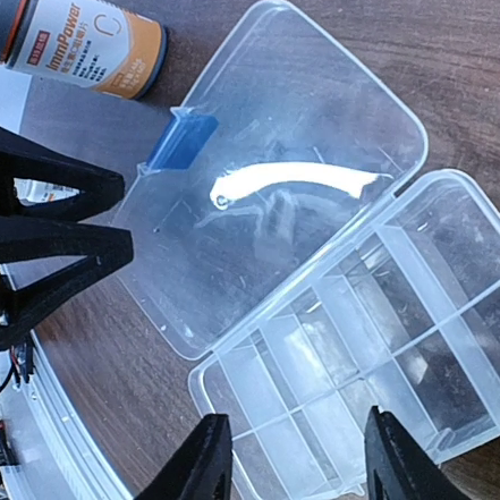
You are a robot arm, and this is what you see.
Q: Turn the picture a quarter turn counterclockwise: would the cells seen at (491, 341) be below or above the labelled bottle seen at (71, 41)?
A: Above
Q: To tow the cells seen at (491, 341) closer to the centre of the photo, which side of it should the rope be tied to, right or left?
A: Left
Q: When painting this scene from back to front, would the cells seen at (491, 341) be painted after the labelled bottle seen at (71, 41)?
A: Yes
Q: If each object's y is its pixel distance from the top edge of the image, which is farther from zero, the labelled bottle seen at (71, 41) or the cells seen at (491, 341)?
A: The cells
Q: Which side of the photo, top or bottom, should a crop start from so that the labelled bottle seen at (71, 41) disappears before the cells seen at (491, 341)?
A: Top
